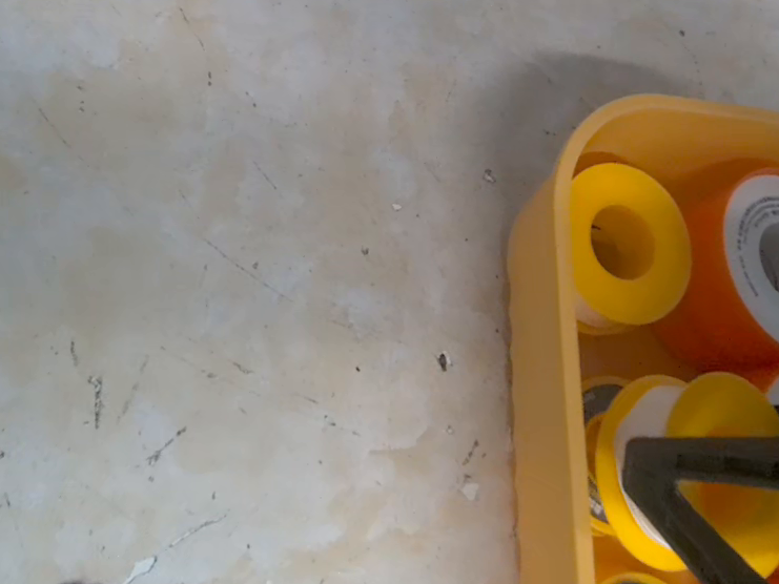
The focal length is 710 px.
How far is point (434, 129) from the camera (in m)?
0.311
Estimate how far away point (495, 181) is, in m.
0.311
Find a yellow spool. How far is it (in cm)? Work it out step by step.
Pixel: (630, 234)
Endpoints: (623, 164), (637, 324)
Size in the image = √((637 - 623)² + (324 - 164)²) = 161 px
Real size ≈ 5.7 cm
Depth = focal length × real size / size in the image = 710 × 5.7 / 161 = 25.1 cm
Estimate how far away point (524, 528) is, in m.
0.258
